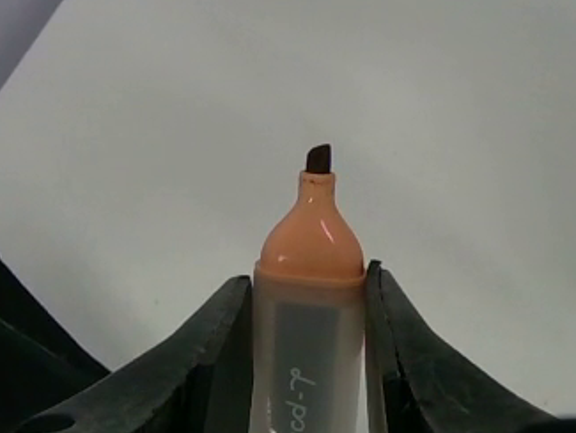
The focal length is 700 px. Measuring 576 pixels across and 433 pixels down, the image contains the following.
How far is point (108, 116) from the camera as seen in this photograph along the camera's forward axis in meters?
0.501

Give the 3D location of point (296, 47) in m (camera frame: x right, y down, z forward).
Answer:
(0.006, -0.105, 0.432)

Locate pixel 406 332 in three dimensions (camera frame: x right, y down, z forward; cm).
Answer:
(1.8, 1.8, 10.7)

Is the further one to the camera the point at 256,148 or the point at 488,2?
the point at 256,148

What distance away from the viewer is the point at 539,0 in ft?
1.169

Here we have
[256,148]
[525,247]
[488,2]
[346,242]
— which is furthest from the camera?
[256,148]

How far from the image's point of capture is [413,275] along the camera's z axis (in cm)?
34.8

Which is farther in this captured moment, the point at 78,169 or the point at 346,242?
the point at 78,169

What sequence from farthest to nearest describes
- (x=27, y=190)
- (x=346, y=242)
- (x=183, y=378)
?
(x=27, y=190), (x=346, y=242), (x=183, y=378)

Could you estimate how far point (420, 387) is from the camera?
3.37 inches

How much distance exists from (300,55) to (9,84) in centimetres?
27.5

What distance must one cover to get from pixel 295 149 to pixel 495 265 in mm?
139

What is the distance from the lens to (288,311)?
0.141m

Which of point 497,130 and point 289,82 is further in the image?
point 289,82

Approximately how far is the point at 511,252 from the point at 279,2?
0.749ft

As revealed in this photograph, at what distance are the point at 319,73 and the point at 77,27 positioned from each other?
23.6cm

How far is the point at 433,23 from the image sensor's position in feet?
1.266

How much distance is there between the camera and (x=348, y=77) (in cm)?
40.5

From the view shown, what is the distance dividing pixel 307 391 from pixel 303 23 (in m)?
0.330

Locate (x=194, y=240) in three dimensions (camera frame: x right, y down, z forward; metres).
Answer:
(-0.056, 0.014, 0.428)

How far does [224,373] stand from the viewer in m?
0.103

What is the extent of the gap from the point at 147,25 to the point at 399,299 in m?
0.429

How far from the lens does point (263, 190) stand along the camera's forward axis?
16.24 inches
